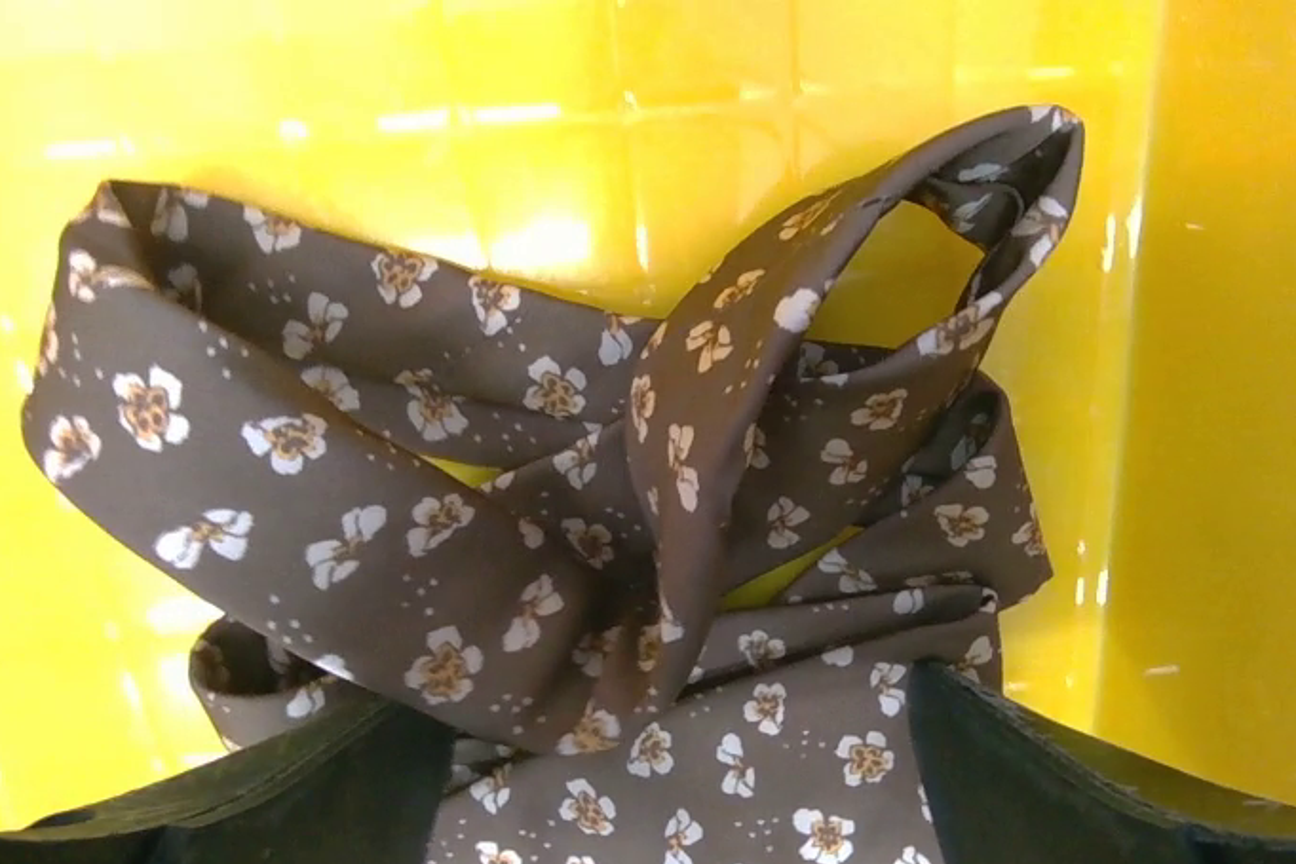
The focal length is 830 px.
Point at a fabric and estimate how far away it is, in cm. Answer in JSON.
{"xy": [742, 447], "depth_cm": 10.1}
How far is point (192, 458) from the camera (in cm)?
10.1
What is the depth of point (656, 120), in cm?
13.0
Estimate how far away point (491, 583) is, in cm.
11.6
